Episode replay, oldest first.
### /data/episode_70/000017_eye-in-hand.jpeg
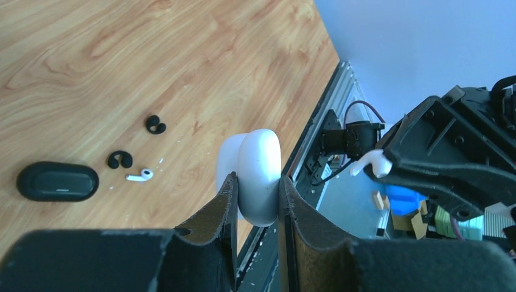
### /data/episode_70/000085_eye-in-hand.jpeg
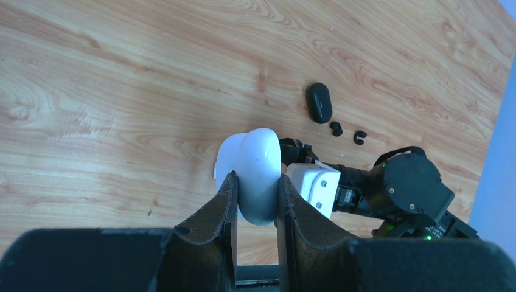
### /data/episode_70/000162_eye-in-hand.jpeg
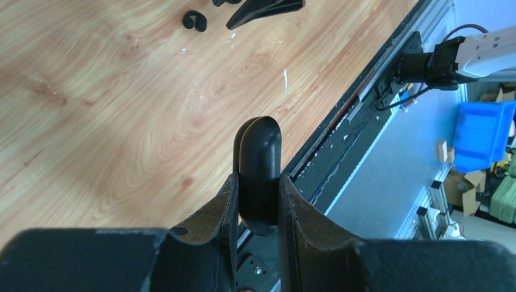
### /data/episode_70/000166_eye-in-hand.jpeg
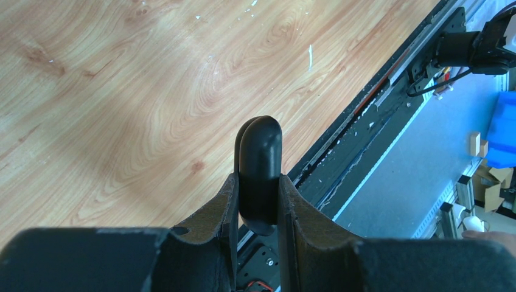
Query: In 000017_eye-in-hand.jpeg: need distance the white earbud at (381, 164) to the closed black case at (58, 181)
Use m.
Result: Roughly 0.293 metres in a straight line.
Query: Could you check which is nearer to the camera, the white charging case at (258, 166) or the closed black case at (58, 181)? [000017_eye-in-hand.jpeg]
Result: The white charging case is nearer.
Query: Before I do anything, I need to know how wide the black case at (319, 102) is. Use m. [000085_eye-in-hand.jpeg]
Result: Roughly 0.038 metres.
